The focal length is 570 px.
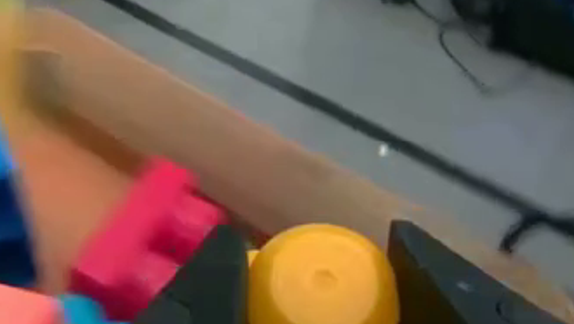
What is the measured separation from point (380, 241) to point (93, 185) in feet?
0.450

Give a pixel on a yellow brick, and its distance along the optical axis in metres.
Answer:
[320,295], 0.095 metres

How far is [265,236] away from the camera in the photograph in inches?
9.38

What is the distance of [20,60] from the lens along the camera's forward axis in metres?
0.255

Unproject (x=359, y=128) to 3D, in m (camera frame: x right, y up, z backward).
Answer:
(0.213, 0.103, -1.695)

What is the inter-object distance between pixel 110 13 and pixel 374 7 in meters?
1.023

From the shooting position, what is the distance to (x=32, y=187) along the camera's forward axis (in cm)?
25.6

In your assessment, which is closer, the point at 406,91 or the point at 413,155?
the point at 413,155

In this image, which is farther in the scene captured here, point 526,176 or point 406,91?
point 406,91

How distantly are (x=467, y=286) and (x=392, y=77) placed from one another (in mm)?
1878

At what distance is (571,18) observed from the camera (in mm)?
1964

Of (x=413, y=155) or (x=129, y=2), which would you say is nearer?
(x=413, y=155)

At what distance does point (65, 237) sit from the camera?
0.239m

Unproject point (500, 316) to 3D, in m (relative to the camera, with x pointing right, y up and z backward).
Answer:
(0.026, -0.019, -0.070)

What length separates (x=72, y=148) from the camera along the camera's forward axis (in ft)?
0.899

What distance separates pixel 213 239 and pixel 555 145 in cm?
184.7

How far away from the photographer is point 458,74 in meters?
1.971

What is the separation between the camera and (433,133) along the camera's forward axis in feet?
5.620
